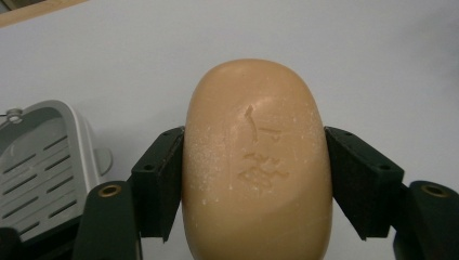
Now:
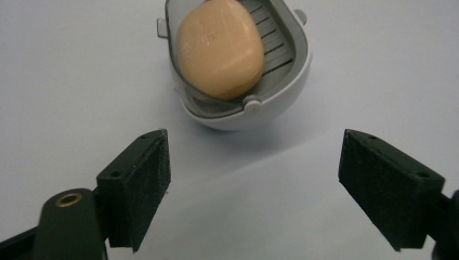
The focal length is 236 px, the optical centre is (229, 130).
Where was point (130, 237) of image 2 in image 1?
on the gripper
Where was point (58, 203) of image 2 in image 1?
on the gripper
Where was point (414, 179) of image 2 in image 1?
on the gripper
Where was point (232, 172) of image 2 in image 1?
out of view
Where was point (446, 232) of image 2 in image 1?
on the gripper
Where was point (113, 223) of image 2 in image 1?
on the gripper
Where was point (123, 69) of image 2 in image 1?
out of view
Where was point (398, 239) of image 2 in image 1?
on the gripper
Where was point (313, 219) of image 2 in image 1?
out of view
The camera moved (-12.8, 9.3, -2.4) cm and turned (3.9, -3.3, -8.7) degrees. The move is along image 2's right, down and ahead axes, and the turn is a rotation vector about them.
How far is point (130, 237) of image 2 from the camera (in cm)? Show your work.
Match in image 1: it moves with the camera, so can't triangulate
Depth ≈ 6.8 cm
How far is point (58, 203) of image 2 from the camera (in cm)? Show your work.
Match in image 1: it moves with the camera, so can't triangulate
Depth ≈ 6.2 cm
